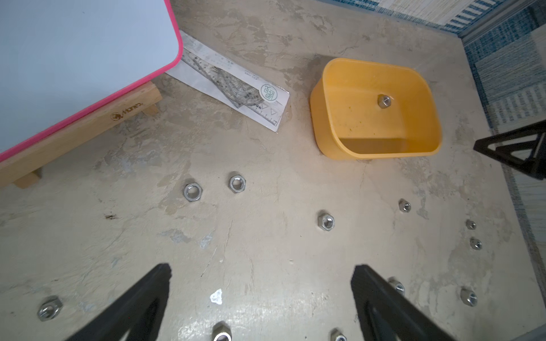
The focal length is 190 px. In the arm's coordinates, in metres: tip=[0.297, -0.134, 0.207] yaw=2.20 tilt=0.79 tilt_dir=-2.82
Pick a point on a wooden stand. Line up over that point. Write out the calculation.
Wooden stand: at (46, 154)
Where the gripper would land: (225, 241)
Gap right in the picture ≈ -0.187 m
Gap up in the picture ≈ 0.086 m
Picture right, in the arm's axes = (cos(yaw), sin(yaw)) = (cos(2.20), sin(2.20)) = (-0.589, 0.808)
Picture up, in the arm's axes = (-sin(yaw), cos(yaw)) = (-0.808, -0.589)
Move = gap right × picture right + gap up × picture up = -0.187 × (-0.589, 0.808) + 0.086 × (-0.808, -0.589) = (0.041, -0.202) m
Goal = tip + move = (0.297, -0.134) + (0.041, -0.202) = (0.338, -0.336) m
Length of the move = √(0.041² + (-0.202)²) = 0.206 m
Lined up to begin with (within 0.02 m)? 0.206 ≥ 0.02, so no
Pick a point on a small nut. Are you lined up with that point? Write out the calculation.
Small nut: at (327, 222)
Where the gripper would land: (225, 241)
Gap right in the picture ≈ 0.165 m
Gap up in the picture ≈ 0.025 m
Picture right, in the arm's axes = (cos(yaw), sin(yaw)) = (cos(2.20), sin(2.20)) = (-0.589, 0.808)
Picture up, in the arm's axes = (-sin(yaw), cos(yaw)) = (-0.808, -0.589)
Move = gap right × picture right + gap up × picture up = 0.165 × (-0.589, 0.808) + 0.025 × (-0.808, -0.589) = (-0.117, 0.119) m
Goal = tip + move = (0.297, -0.134) + (-0.117, 0.119) = (0.180, -0.015) m
Length of the move = √((-0.117)² + 0.119²) = 0.167 m
Lined up (within 0.02 m)? 0.167 ≥ 0.02, so no
